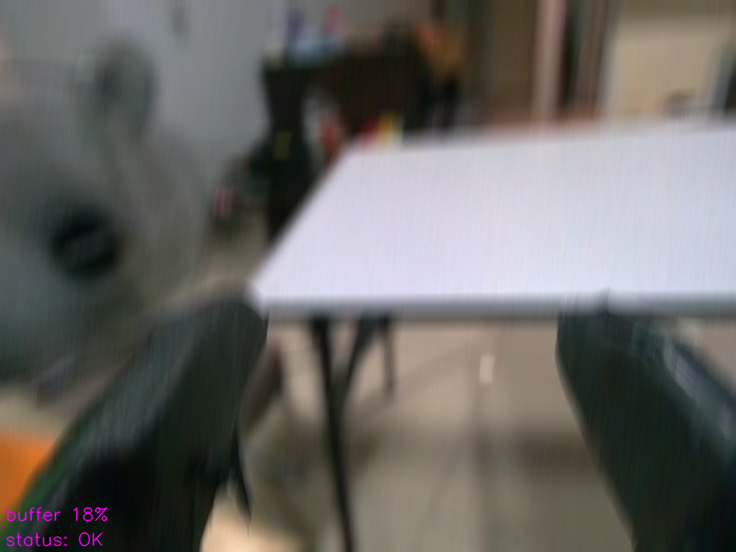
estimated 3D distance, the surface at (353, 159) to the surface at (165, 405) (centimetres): 85.5
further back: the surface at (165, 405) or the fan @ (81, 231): fan @ (81, 231)
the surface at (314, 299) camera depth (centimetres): 45.1
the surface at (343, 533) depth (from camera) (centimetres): 66.3
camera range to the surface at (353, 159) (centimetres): 88.3
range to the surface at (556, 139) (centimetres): 86.3
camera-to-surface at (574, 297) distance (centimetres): 40.5
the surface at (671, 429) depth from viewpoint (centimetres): 6.6
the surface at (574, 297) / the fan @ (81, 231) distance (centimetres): 58.1
